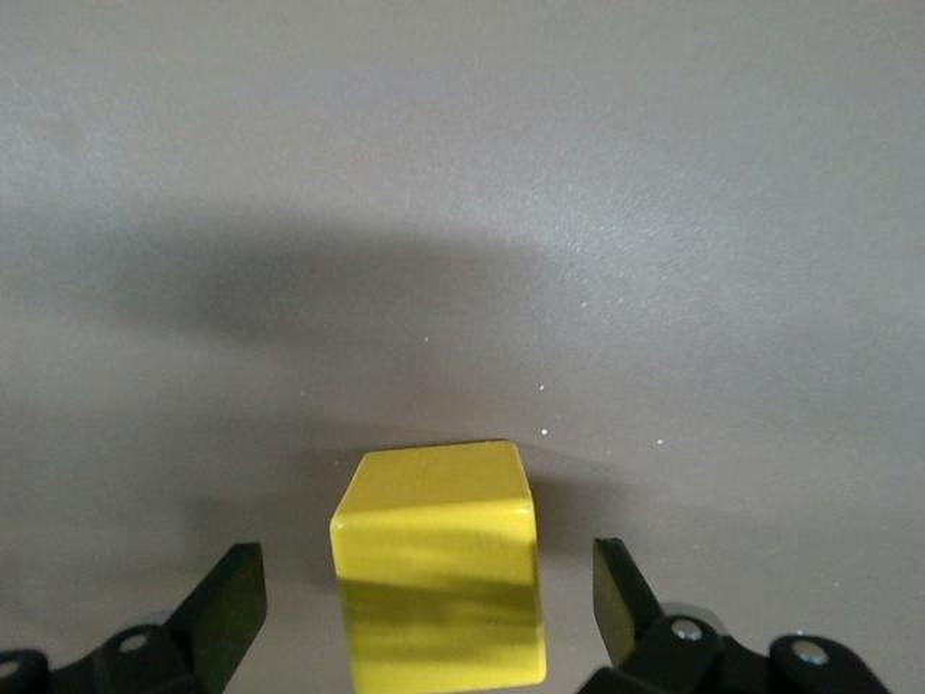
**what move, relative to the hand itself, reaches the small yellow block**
0.2cm to the right, then 2.2cm up, then 3.0cm back

